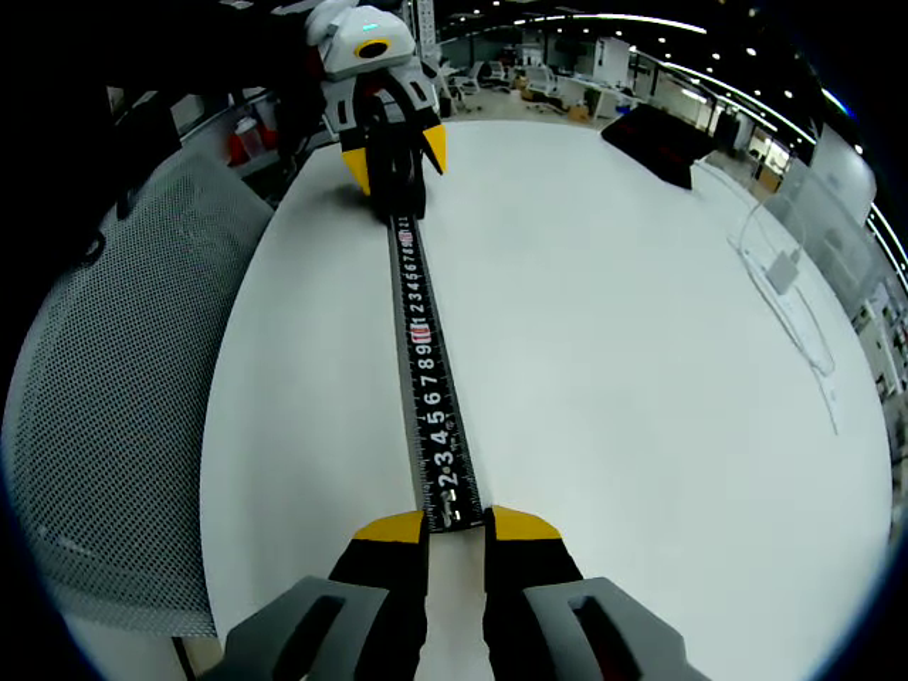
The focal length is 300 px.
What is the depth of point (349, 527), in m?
0.122
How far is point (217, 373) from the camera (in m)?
0.168
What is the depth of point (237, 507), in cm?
12.2
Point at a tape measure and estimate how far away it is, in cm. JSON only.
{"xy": [443, 467], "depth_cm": 12.9}
